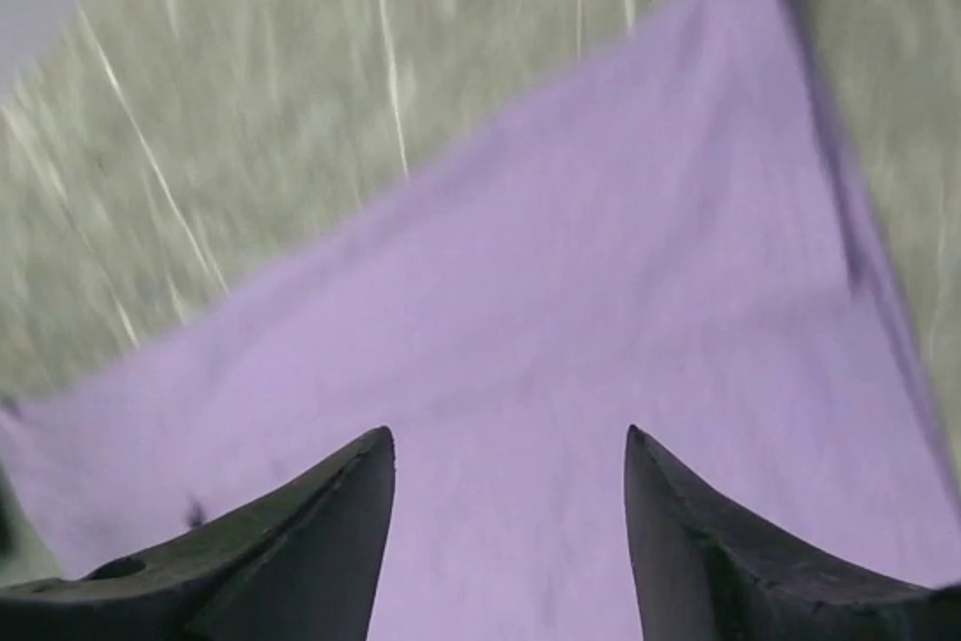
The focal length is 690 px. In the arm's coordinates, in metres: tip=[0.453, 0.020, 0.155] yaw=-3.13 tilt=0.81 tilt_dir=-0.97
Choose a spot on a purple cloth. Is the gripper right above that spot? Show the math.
Purple cloth: pixel (650, 252)
Where the gripper would land: (700, 340)
Offset right in the picture ≈ -0.023 m
Offset up in the picture ≈ 0.032 m
Picture right, in the arm's axes = (cos(yaw), sin(yaw)) = (cos(-3.13), sin(-3.13)) = (-1.000, -0.012)
Picture up, in the arm's axes = (-sin(yaw), cos(yaw)) = (0.012, -1.000)
Move = offset right * picture right + offset up * picture up = -0.023 * (-1.000, -0.012) + 0.032 * (0.012, -1.000) = (0.023, -0.032) m
Goal = tip + move = (0.453, 0.020) + (0.023, -0.032) = (0.476, -0.012) m
Distance to move = sqrt(0.023^2 + (-0.032)^2) = 0.039 m
Lined up (within 0.02 m)? 0.039 >= 0.02, so no
